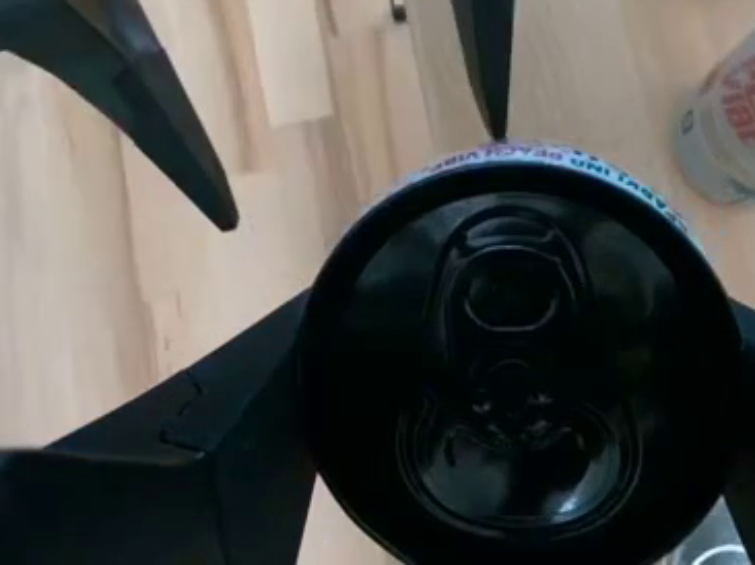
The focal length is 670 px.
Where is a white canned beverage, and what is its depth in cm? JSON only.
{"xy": [516, 380], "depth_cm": 8.5}
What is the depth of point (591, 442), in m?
0.085
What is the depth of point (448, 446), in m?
0.086
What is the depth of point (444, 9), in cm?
28.2
